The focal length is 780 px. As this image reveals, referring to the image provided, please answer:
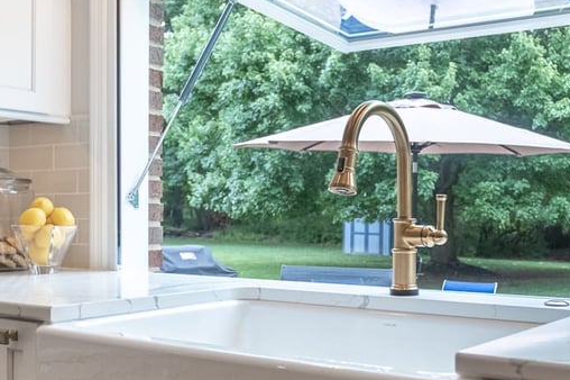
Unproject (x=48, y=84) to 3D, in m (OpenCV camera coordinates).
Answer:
(-0.68, -0.30, 2.38)

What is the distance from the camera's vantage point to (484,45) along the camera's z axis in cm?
210

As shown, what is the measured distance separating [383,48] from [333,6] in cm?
19

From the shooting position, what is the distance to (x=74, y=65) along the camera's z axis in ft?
7.98

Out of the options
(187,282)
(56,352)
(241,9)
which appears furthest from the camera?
(241,9)

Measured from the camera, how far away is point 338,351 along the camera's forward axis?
65.9 inches

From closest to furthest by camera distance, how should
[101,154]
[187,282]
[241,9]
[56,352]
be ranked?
[56,352] → [187,282] → [101,154] → [241,9]

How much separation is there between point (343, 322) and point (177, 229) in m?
1.15

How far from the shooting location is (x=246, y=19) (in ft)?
9.49

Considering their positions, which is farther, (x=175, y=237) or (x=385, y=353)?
(x=175, y=237)

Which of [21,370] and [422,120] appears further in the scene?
[422,120]

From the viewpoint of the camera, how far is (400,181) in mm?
1573

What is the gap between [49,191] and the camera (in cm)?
248

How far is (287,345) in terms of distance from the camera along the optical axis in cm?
176

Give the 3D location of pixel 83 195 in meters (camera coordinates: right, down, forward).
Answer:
(-0.59, 0.02, 2.38)

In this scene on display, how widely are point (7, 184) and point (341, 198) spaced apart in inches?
38.9

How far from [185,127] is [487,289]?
145 cm

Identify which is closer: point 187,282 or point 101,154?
point 187,282

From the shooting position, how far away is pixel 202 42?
307 centimetres

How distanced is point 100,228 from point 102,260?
0.31 ft

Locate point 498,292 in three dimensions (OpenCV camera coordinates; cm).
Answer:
(52, 25, 183)

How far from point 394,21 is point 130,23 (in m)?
0.80

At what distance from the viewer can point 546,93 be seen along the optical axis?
1961mm
